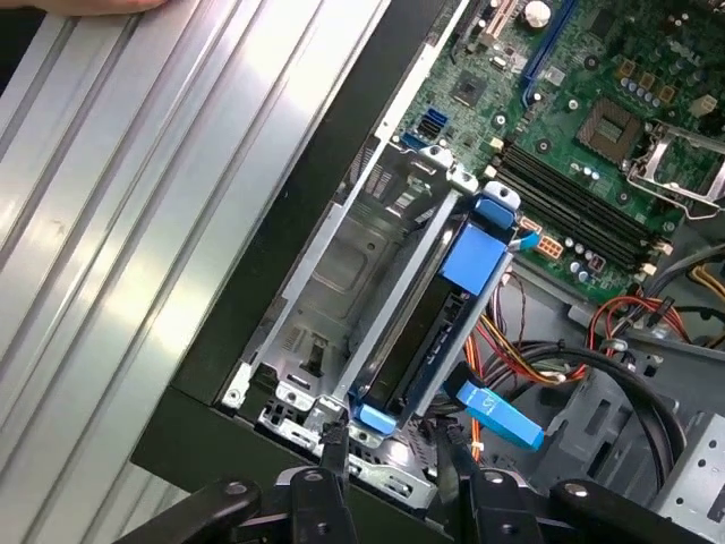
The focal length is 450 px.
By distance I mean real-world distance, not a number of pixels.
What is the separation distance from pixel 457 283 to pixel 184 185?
24.7 centimetres

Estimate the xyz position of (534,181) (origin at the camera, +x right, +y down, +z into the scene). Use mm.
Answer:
(132, -74, 343)

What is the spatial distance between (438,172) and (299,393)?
118 mm

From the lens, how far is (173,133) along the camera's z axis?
1.142ft

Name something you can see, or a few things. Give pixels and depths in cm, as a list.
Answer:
- disk (421, 329): 20.6 cm
- metal drive cage (352, 261): 35.7 cm

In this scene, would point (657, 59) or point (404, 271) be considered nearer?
point (404, 271)

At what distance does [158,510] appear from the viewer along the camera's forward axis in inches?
14.04

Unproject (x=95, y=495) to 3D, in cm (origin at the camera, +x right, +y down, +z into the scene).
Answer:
(-21.3, 17.4, 35.3)

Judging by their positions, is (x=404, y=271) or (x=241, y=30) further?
(x=241, y=30)

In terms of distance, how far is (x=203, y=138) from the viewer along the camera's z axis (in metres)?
0.350

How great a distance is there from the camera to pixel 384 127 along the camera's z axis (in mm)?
188

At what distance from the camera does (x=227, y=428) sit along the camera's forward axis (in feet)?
0.595

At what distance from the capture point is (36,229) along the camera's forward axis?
34.3 centimetres

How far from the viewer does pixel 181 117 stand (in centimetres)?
34.8

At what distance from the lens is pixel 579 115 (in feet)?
1.147

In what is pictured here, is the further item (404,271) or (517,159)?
(517,159)

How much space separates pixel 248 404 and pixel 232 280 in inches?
2.06

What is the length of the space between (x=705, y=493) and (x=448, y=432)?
0.153 meters
